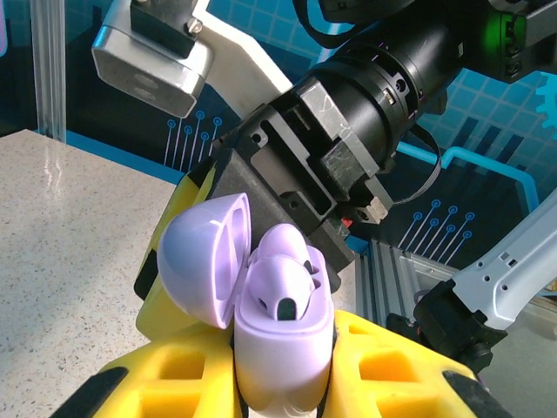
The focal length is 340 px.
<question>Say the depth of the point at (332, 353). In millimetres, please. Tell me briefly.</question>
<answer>I'd estimate 67 millimetres.</answer>
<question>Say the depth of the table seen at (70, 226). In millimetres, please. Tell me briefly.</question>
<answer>I'd estimate 494 millimetres.</answer>
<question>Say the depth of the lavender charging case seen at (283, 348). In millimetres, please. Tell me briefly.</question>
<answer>I'd estimate 59 millimetres.</answer>
